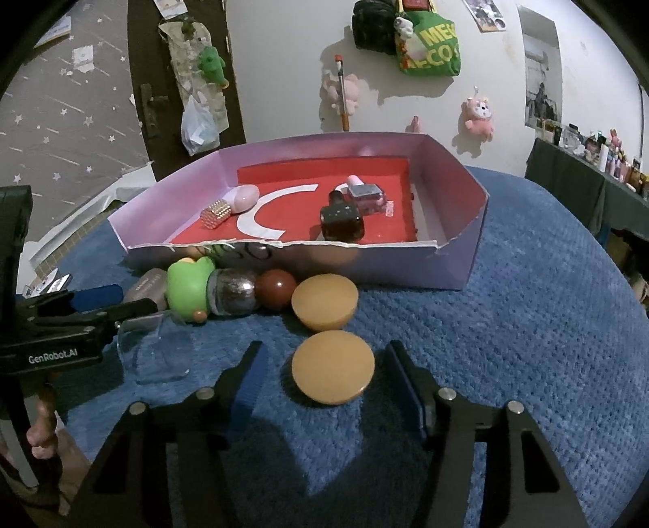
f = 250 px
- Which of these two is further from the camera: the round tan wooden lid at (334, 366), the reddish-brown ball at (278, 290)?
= reddish-brown ball
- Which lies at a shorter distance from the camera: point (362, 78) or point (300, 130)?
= point (362, 78)
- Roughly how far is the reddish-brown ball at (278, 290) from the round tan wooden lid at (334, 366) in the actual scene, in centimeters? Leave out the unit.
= 6.0
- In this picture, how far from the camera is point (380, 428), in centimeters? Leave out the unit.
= 9.6
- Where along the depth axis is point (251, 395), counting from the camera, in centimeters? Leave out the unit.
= 8.2
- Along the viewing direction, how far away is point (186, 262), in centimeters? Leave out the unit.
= 15.3
